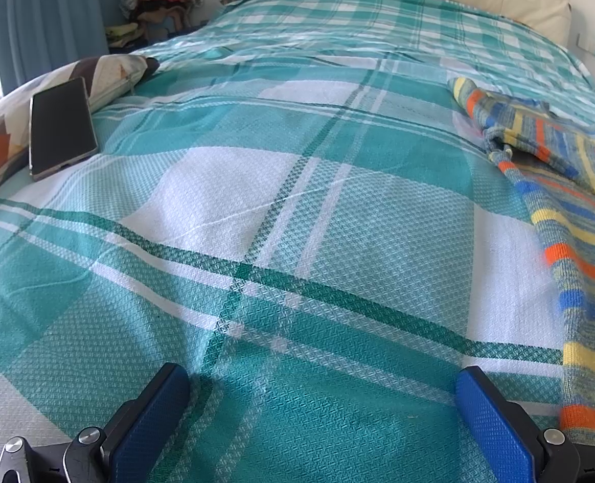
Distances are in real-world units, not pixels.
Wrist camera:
distance from the point at x=523, y=220 to the point at x=310, y=209 is roughly 4.4 in
distance from the point at x=142, y=84 to the point at x=443, y=398 is roughly 18.6 in
distance from the point at x=253, y=295 to the point at x=508, y=368 is roughly 3.6 in
